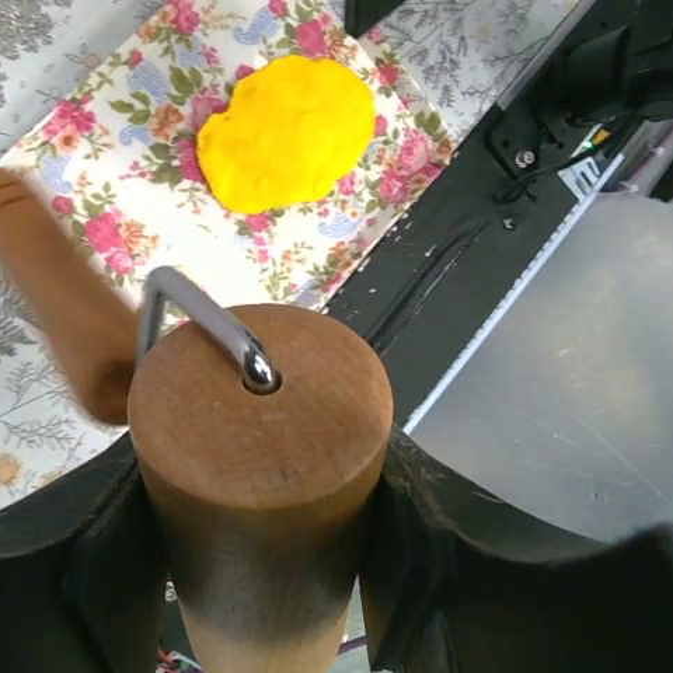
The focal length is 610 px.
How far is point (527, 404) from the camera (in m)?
0.540
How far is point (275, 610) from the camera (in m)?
0.103
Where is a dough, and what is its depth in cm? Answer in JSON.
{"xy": [281, 146], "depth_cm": 42.4}
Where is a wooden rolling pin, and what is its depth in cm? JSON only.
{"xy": [260, 463], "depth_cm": 8.0}
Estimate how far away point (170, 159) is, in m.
0.409
